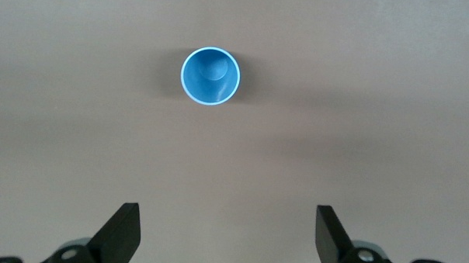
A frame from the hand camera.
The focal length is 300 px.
Query: How should the TCP move vertically in its camera image, up or down, to point straight at the light-blue cup?
Result: up
Query: Where does the light-blue cup sit laterally compared with the fingertips? In cm, please. Count left as positive.
Result: 5.3
